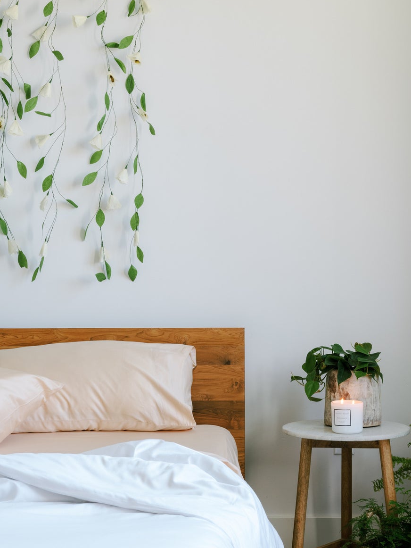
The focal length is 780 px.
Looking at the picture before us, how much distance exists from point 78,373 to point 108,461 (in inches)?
31.8

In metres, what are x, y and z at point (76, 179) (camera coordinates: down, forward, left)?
(-0.34, 2.81, 0.46)

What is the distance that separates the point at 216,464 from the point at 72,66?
1.65 m

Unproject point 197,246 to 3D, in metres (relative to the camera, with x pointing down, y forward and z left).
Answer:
(-0.10, 2.79, 0.03)

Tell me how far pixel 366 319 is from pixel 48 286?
1.14m

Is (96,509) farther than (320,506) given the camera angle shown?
No

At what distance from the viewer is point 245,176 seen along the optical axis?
2.78 metres

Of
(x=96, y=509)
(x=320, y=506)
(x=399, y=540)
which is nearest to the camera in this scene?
(x=96, y=509)

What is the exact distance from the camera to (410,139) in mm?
2754

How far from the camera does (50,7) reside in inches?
108

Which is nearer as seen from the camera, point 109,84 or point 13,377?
point 13,377

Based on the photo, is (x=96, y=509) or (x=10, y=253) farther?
(x=10, y=253)

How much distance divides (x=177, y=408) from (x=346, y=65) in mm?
1329

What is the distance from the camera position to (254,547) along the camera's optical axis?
1560mm

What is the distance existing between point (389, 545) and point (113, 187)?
1.48 m

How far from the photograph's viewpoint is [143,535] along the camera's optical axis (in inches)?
50.5

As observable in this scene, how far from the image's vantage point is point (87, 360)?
8.20 feet

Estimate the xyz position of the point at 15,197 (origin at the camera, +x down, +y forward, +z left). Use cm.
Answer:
(-27, 281, 68)

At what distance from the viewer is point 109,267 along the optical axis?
109 inches

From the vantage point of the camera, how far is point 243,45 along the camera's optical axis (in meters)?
2.78

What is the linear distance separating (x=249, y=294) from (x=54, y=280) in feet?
2.29

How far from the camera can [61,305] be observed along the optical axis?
2.80 meters

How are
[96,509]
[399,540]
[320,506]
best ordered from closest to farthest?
[96,509]
[399,540]
[320,506]
